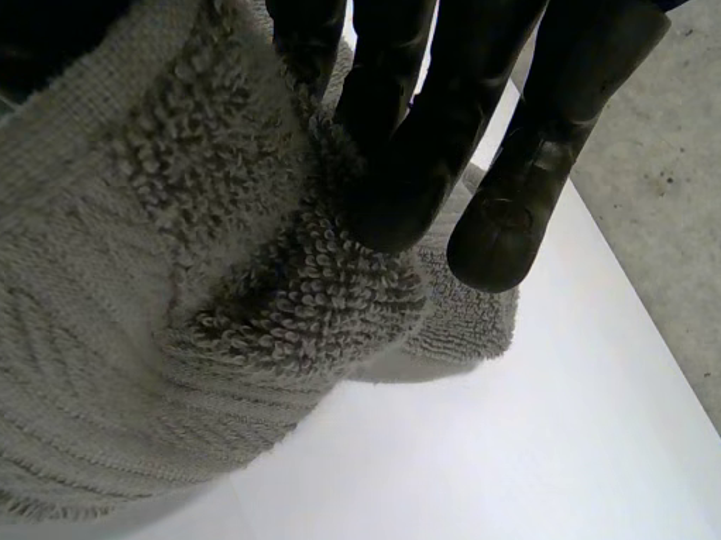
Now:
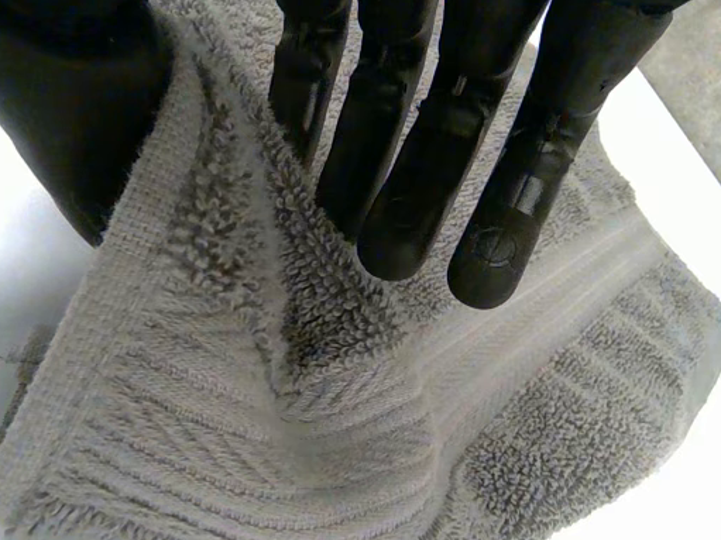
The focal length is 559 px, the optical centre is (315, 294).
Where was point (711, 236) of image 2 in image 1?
[574, 257]
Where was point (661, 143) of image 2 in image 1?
hidden
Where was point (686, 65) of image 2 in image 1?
hidden
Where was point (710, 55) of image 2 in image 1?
hidden
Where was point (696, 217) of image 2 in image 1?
[561, 239]
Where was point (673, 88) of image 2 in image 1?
hidden
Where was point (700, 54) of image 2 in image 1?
hidden
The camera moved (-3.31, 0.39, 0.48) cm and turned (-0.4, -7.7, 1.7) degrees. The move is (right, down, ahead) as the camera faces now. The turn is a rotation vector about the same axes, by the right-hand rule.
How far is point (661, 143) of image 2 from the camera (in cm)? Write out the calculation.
Match in image 1: hidden, so can't triangulate
Estimated depth: about 50.7 cm
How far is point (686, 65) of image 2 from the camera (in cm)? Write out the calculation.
Match in image 1: hidden, so can't triangulate
Estimated depth: about 54.9 cm
